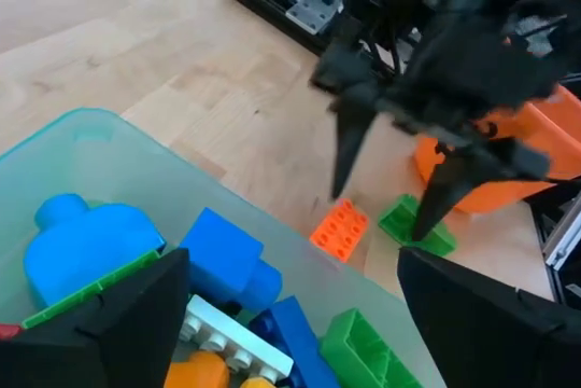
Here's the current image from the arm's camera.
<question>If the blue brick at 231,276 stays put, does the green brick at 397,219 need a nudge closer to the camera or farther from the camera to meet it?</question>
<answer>closer</answer>
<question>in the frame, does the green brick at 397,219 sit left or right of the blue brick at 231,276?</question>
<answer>right</answer>
